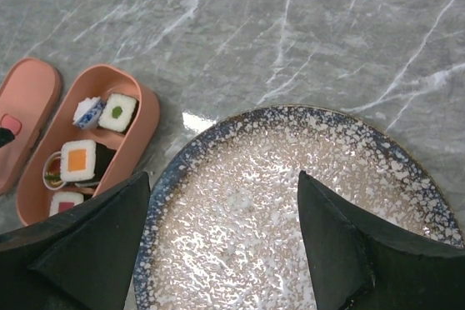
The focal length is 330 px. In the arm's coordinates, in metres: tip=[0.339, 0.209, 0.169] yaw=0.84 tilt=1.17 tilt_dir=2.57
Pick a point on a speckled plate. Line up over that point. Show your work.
Speckled plate: pixel (222, 274)
Spot straight below the gripper: (290, 203)
Gap right in the image ≈ -0.064 m
Gap up in the image ≈ -0.061 m
Image right, in the arm's axes = (cos(yaw), sin(yaw)) = (cos(0.84), sin(0.84)) = (0.667, 0.745)
Image up, in the arm's axes = (-sin(yaw), cos(yaw)) = (-0.745, 0.667)
Move = gap right * image right + gap up * image up = -0.064 * (0.667, 0.745) + (-0.061) * (-0.745, 0.667) = (0.003, -0.088) m
New position = tip + move = (0.339, 0.209) + (0.003, -0.088) = (0.342, 0.121) m
Length of the move = sqrt(0.003^2 + (-0.088)^2) = 0.088 m
Lined up before moving (within 0.02 m)? 0.088 >= 0.02, so no
